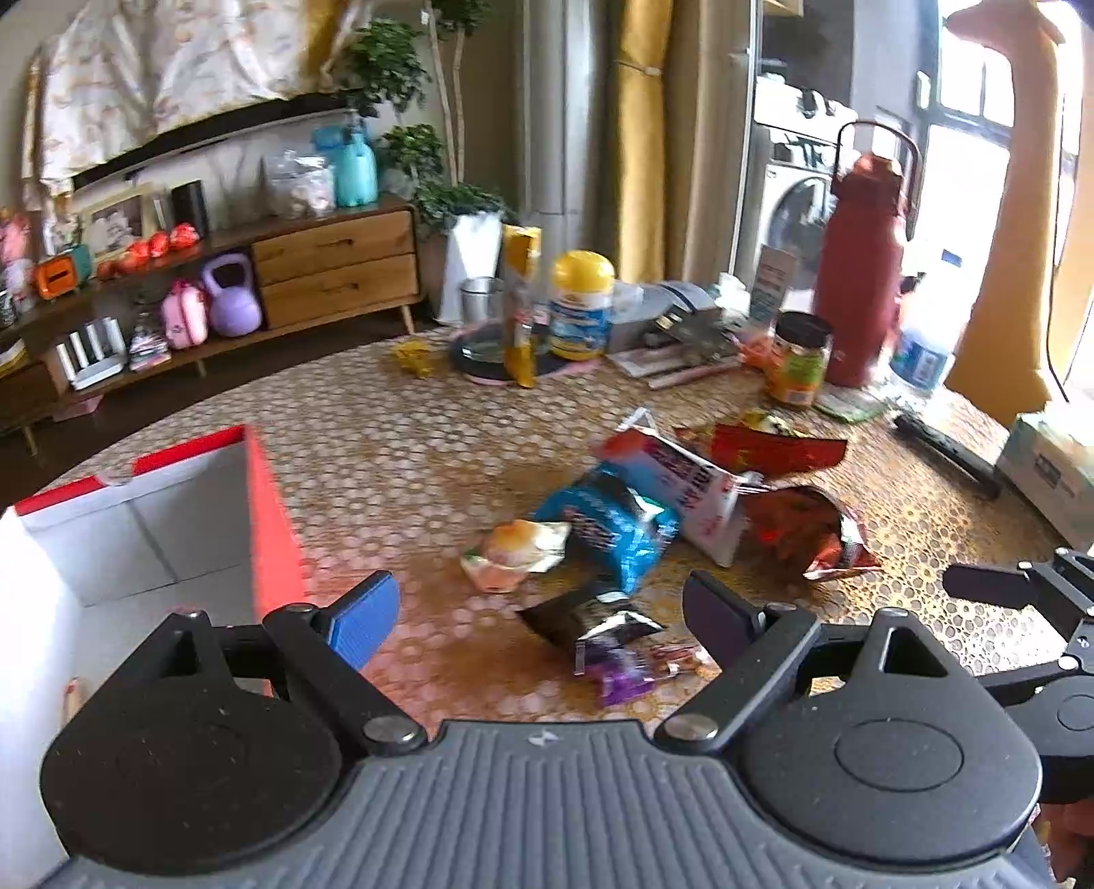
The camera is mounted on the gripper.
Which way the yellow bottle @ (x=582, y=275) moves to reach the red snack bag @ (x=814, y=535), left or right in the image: right.
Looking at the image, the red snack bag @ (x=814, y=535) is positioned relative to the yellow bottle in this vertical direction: down.
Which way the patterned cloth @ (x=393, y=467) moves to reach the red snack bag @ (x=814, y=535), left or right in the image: right.
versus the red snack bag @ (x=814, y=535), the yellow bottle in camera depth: farther
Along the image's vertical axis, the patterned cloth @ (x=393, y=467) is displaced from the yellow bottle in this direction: down.
